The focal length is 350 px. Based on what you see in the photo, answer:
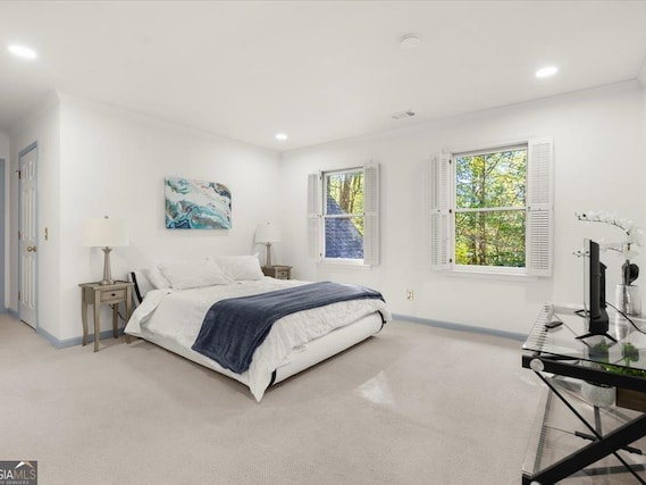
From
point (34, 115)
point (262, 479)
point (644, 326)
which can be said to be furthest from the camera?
point (34, 115)

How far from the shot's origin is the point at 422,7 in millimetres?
2261

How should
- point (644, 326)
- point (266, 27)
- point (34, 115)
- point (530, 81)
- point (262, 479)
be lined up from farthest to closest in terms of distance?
point (34, 115), point (530, 81), point (266, 27), point (644, 326), point (262, 479)

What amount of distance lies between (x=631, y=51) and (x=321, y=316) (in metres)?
3.31

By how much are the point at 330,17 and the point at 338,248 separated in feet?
11.7

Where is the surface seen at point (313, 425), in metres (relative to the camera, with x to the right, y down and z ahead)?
(-0.06, 1.14, 2.20)

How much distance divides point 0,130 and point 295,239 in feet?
14.2

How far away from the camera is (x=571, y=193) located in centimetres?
356

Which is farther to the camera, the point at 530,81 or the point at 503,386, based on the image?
the point at 530,81

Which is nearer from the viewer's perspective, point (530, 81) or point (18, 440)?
point (18, 440)

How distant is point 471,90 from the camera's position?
3514 millimetres

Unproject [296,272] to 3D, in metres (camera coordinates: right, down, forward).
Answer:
(-0.44, 0.50, 5.93)

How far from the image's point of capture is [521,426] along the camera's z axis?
84.4 inches

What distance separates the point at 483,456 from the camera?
188cm

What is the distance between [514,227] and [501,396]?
2.17 m

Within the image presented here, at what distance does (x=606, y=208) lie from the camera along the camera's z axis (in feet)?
11.2

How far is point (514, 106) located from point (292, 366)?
143 inches

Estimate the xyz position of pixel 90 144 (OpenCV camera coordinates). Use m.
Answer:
(-2.51, -1.05, 3.83)

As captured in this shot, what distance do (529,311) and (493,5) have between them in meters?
3.01

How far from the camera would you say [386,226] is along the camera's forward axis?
4894 millimetres

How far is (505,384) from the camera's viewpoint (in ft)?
9.00

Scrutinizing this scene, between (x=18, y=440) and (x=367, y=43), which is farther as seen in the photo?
(x=367, y=43)

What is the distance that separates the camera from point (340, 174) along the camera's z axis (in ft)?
18.1
